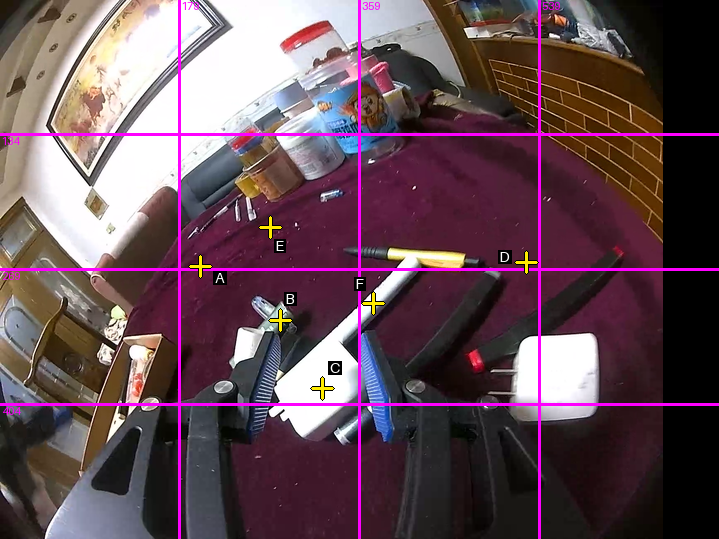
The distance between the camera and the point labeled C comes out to 0.14 m.
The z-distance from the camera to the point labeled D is 0.14 m.
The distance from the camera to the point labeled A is 0.45 m.
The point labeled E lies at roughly 0.39 m from the camera.
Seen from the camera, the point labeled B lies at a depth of 0.21 m.
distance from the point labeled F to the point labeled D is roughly 0.12 m
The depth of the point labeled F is 0.18 m.
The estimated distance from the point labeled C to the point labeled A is 0.39 m.
